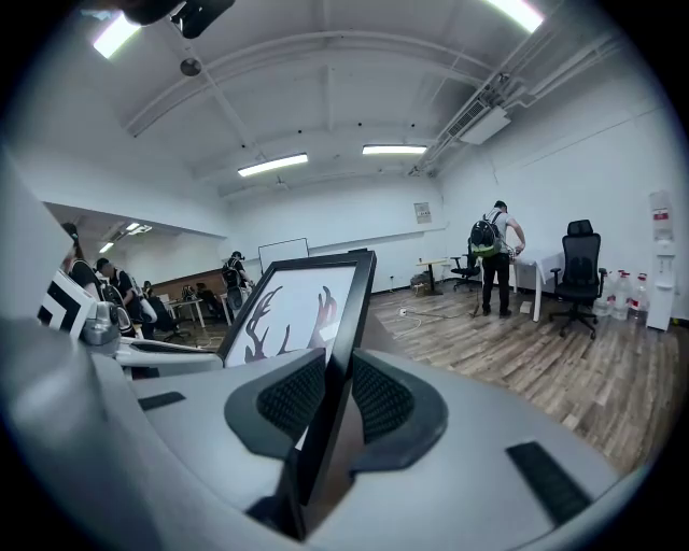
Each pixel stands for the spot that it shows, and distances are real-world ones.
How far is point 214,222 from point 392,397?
177.01 inches

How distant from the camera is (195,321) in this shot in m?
3.58

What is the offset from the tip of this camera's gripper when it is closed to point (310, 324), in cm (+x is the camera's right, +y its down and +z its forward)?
(-2.0, -0.8, 2.3)

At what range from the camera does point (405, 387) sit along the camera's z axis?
0.199 ft

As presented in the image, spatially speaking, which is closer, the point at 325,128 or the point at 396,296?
the point at 325,128

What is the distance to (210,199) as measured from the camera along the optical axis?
2972 mm

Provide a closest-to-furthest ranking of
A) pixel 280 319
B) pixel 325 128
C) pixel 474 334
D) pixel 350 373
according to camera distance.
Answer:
pixel 350 373, pixel 280 319, pixel 474 334, pixel 325 128

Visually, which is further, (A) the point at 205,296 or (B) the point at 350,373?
(A) the point at 205,296

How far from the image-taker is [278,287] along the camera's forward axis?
0.16m

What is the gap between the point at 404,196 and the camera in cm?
395.5

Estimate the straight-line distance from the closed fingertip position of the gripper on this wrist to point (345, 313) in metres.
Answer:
0.03

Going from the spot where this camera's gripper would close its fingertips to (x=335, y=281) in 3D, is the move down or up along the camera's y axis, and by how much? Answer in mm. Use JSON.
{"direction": "up", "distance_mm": 43}

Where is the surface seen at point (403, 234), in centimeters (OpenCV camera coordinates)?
(156.1, -94.3, 399.7)

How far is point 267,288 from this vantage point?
6.64 inches

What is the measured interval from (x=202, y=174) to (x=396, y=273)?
509.0 centimetres

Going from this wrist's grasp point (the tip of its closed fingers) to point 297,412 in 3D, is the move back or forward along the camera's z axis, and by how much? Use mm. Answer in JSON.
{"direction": "back", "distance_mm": 35}

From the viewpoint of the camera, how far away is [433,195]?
13.136ft

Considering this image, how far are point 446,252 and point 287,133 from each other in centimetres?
467.2

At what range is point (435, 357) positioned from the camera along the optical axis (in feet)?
4.48

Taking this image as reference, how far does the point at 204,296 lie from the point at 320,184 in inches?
162.61

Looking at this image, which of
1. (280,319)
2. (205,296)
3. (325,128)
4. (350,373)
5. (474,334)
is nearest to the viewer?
(350,373)

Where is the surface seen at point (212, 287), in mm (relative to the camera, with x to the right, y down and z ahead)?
(-3384, 453, 3558)

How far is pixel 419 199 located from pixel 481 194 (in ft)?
5.41

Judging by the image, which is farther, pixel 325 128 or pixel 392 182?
pixel 392 182

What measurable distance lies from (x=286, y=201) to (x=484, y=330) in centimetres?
453.9

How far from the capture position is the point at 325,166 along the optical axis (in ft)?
11.15

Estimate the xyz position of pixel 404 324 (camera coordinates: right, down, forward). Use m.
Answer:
(0.916, 0.805, 2.268)
